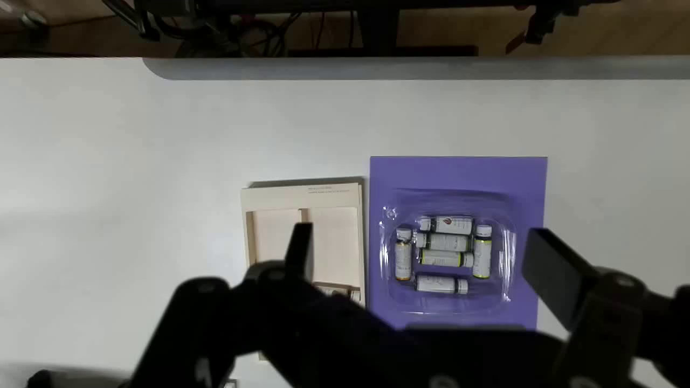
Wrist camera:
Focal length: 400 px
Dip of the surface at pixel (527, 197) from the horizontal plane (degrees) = 2 degrees
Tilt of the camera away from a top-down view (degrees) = 9 degrees
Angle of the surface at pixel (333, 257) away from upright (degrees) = 89 degrees
